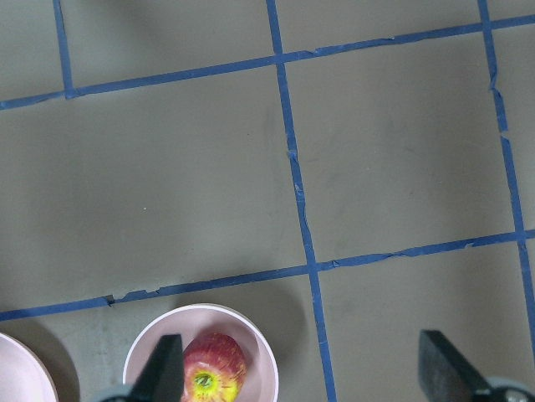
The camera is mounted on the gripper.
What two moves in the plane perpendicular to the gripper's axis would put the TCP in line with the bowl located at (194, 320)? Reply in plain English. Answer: Go 98 mm left and 102 mm down.
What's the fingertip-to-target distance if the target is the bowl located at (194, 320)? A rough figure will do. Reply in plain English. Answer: Roughly 304 mm.
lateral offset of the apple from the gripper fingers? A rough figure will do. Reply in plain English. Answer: Close to 68 mm left.
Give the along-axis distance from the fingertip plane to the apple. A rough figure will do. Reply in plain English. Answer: Approx. 220 mm.
